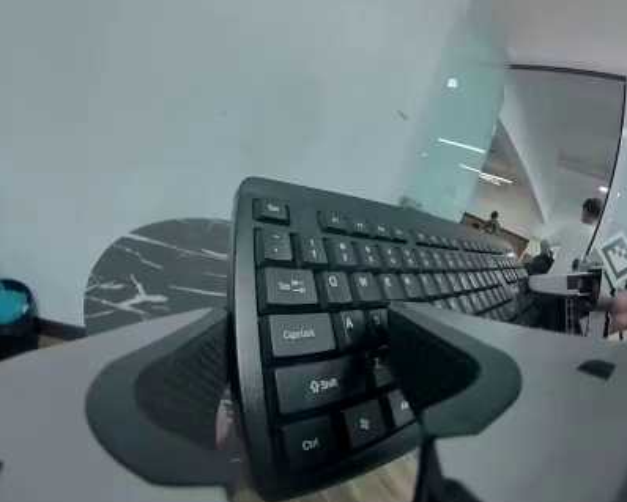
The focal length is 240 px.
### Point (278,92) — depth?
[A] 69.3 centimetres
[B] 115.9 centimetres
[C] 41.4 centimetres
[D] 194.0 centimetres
[A]

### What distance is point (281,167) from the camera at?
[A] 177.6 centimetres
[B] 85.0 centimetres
[B]

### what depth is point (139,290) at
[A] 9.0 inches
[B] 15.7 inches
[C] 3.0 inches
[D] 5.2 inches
[B]

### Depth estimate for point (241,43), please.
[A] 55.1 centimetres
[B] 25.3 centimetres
[A]

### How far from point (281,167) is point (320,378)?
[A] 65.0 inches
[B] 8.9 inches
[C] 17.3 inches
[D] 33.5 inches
[D]

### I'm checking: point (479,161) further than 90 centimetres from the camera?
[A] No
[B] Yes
[B]

